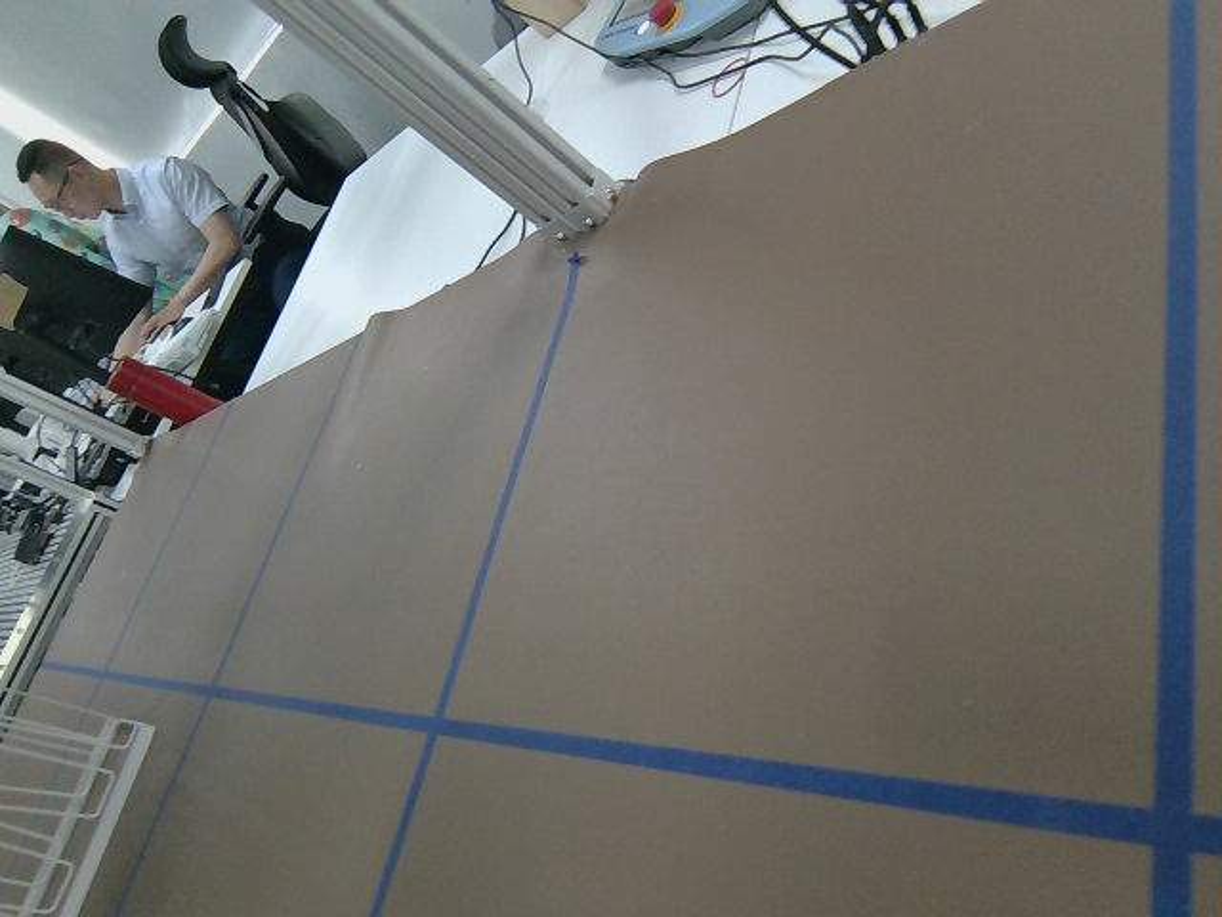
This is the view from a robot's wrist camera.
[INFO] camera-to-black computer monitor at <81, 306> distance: 2129 mm
